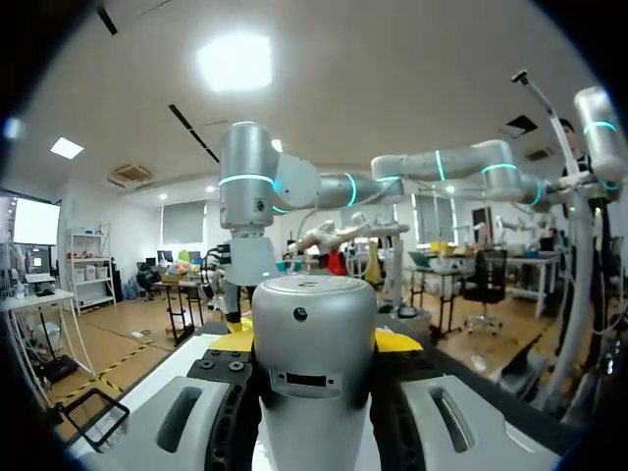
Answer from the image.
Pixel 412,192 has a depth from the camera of 4.7 m.
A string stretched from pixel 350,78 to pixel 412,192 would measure 3.8 m.
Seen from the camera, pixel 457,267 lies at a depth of 1.9 m.
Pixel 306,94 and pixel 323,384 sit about 2.4 m from each other.
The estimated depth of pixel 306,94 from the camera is 1.8 m.
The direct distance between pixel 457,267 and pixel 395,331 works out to 1.9 m.
